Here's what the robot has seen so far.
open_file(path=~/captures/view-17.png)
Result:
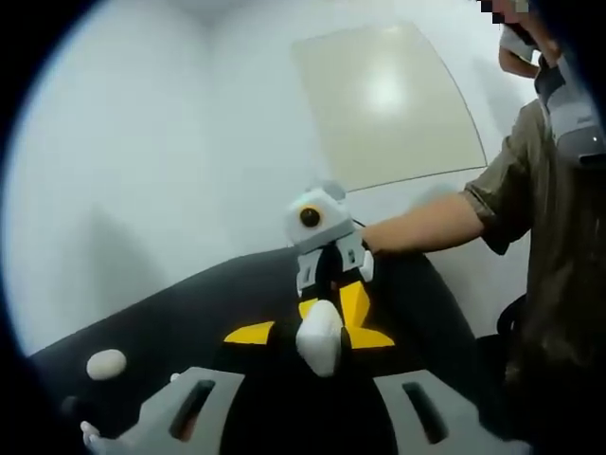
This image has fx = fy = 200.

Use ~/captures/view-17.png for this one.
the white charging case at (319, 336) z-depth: 9.6 cm.
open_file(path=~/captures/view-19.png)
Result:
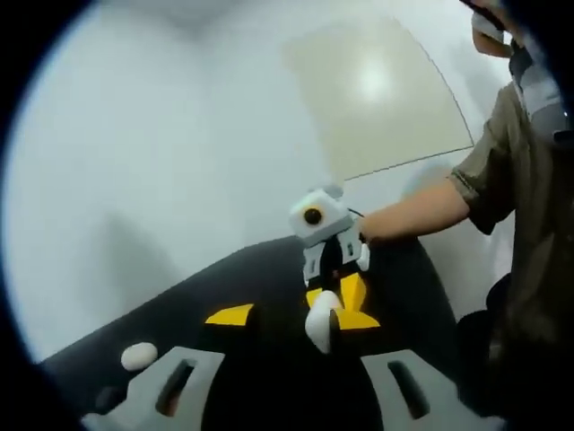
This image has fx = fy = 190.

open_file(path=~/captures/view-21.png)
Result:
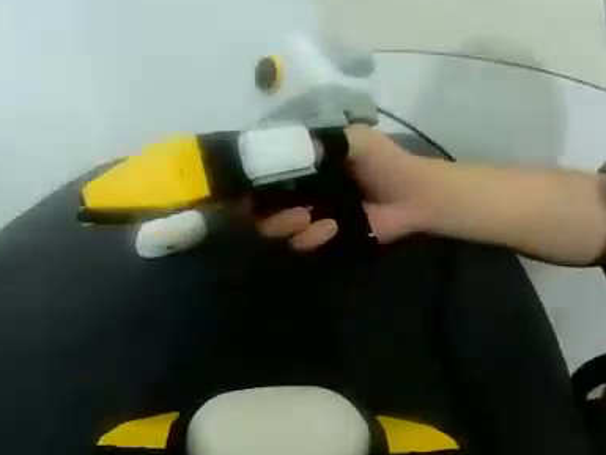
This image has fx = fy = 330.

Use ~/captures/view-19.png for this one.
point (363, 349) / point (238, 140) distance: 87.7 cm.
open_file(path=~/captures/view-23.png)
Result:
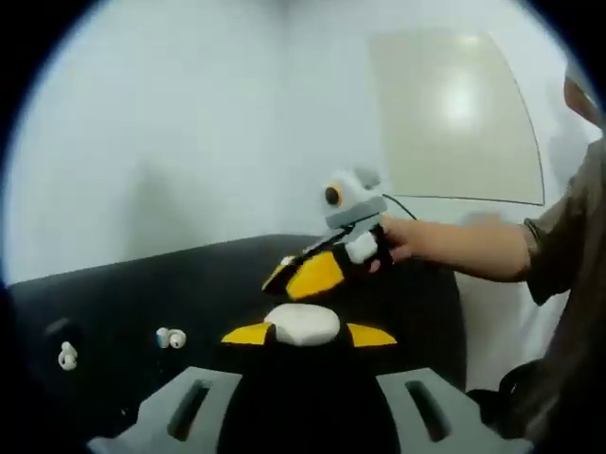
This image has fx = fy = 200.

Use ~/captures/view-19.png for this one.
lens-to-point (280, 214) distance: 79.5 cm.
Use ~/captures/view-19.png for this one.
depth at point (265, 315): 22.8 cm.
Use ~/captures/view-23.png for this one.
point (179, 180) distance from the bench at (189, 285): 41.9 cm.
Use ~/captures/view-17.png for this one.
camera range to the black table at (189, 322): 23.7 cm.
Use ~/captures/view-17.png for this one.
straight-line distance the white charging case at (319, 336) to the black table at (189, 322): 24.4 cm.
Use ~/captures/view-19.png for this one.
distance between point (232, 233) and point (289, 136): 49.1 cm.
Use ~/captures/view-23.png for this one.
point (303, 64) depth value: 67.6 cm.
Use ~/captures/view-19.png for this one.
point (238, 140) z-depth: 78.0 cm.
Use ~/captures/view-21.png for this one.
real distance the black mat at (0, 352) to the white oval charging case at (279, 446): 22.7 cm.
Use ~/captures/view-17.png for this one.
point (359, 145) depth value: 62.5 cm.
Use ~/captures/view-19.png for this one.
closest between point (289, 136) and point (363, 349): Point (363, 349).
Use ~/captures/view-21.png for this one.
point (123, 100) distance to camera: 58.6 cm.
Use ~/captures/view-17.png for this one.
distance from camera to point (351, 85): 57.9 cm.
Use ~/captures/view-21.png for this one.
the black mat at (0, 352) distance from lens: 15.2 cm.
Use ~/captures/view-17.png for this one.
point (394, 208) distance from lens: 63.6 cm.
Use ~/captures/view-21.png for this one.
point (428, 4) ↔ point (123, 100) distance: 60.5 cm.
